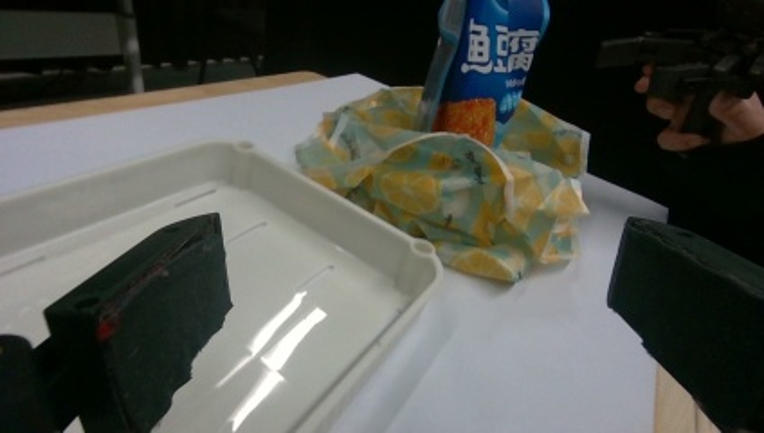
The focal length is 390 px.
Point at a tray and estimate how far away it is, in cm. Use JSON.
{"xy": [336, 278], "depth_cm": 26.1}
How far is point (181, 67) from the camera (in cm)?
219.3
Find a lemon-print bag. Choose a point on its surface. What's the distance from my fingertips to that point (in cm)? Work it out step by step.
Where the fingertips would meet: pixel (415, 242), depth ≈ 11.4 cm
Lemon-print bag: pixel (487, 201), depth ≈ 27.8 cm
Ahead = object depth − fingertip depth = 27.8 − 11.4 = 16.4 cm
Right of the fingertips ≈ 6.5 cm
Down from the fingertips ≈ -1.9 cm
Distance = √(ahead² + right² + down²) = √(16.4² + 6.5² + (-1.9)²) = 17.7 cm
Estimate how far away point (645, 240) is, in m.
0.079
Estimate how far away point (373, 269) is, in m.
0.274
